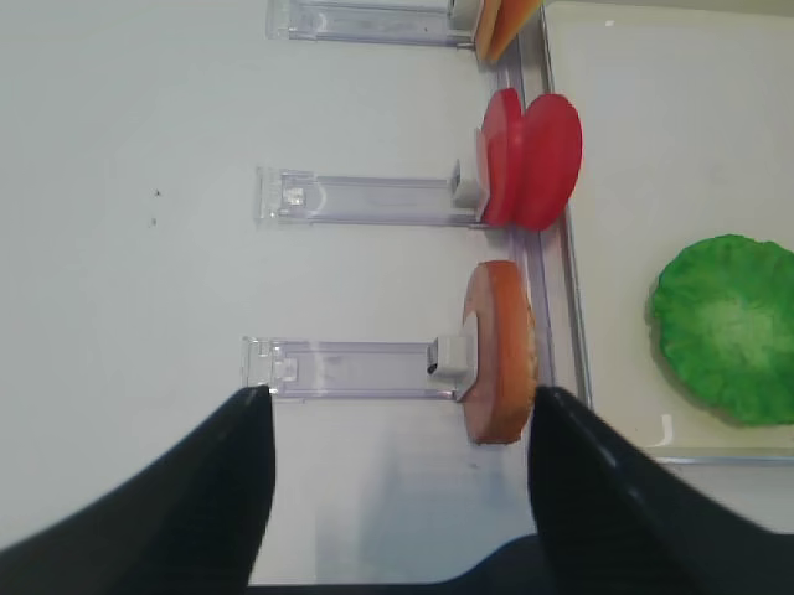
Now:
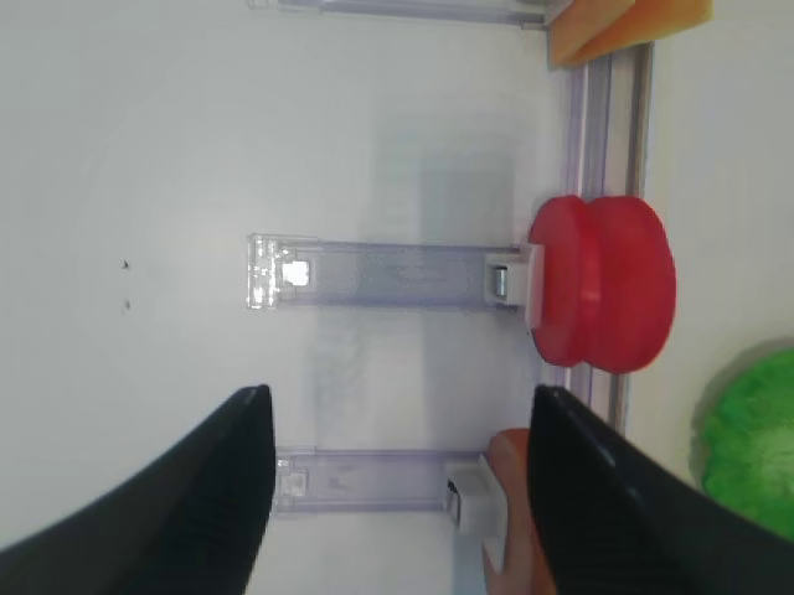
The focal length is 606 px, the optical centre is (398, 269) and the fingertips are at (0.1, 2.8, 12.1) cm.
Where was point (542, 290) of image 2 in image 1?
[487, 165]
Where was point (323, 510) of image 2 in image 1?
[313, 397]
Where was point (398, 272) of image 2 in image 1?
[375, 199]
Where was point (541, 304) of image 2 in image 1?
[487, 176]
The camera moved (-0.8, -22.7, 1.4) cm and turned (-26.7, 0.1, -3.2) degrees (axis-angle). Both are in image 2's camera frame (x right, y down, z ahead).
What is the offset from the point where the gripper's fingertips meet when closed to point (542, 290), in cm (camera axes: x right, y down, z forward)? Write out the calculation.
Match in image 1: (487, 165)
Lens distortion: small
With the camera's turn undone = (487, 165) rotated by (26.7, -0.1, 3.2) degrees = (522, -171)
Disparity in y = -171 - 290 = -461 px
Pixels from centre = -171 - 269 = -440 px
Depth = (focal length · move down - pixels from centre · move ahead) / disparity = (606 · (-22.7) - (-440) · 1.4) / (-461) = (-13756.2 - (-616)) / (-461) = -13140.2 / (-461) = 28.5 cm
Right of the camera = (x - centre x) · depth / focal length = (542 - 398) · 28.5 / 606 = 6.8 cm
Down from the camera = (y - centre y) · depth / focal length = (290 - 269) · 28.5 / 606 = 1.0 cm
Offset = (right, down, depth) - fingertips = (6.8, 1.0, 28.5) - (0.1, 2.8, 12.1) = (6.7, -1.8, 16.4) cm
Would closing now pinch that exact spot? no
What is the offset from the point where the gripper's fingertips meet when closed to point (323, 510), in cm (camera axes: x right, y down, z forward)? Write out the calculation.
Match in image 1: (313, 397)
Lens distortion: small
With the camera's turn undone = (313, 397) rotated by (26.7, -0.1, 3.2) degrees = (312, 104)
Disparity in y = 104 - 510 = -406 px
Pixels from centre = 104 - 269 = -165 px
Depth = (focal length · move down - pixels from centre · move ahead) / disparity = (606 · (-22.7) - (-165) · 1.4) / (-406) = (-13756.2 - (-231)) / (-406) = -13525.2 / (-406) = 33.3 cm
Right of the camera = (x - centre x) · depth / focal length = (323 - 398) · 33.3 / 606 = -4.1 cm
Down from the camera = (y - centre y) · depth / focal length = (510 - 269) · 33.3 / 606 = 13.2 cm
Offset = (right, down, depth) - fingertips = (-4.1, 13.2, 33.3) - (0.1, 2.8, 12.1) = (-4.2, 10.4, 21.2) cm
Would closing now pinch that exact spot? no
